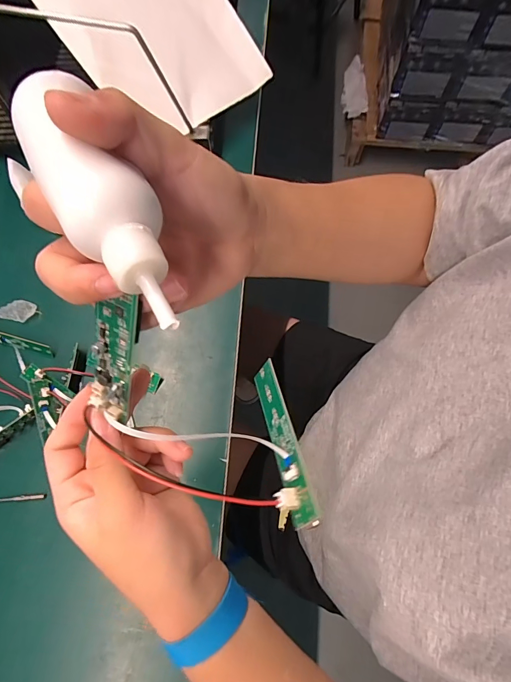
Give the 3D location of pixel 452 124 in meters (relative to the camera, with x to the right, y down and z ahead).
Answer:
(0.594, -0.631, 1.281)

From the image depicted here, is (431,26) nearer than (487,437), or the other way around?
(487,437)

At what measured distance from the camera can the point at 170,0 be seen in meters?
0.470

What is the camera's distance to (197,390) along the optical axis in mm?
387

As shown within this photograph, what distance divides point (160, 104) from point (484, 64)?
1.067 m

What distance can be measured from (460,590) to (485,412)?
0.357 feet

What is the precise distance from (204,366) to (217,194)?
0.244 m

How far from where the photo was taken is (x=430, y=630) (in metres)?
0.192

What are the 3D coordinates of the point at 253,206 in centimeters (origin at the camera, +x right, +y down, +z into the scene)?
(-0.2, -6.4, 19.9)

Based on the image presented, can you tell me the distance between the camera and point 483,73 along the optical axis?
1154 mm

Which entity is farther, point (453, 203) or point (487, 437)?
point (453, 203)

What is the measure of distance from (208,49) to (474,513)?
0.543 metres

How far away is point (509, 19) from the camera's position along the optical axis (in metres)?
1.053

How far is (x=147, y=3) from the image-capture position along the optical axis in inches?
17.99

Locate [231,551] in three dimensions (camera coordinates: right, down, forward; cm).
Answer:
(-3.4, 30.1, 47.8)

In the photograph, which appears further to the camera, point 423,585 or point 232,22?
point 232,22

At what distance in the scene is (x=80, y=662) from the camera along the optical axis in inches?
11.26

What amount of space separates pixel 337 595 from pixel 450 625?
18.4cm

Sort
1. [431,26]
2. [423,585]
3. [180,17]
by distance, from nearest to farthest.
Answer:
[423,585], [180,17], [431,26]

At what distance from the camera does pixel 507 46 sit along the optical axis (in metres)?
1.098

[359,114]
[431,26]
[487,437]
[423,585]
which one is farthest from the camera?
[359,114]

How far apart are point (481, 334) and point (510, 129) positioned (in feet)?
4.390

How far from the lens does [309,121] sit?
1.678 m
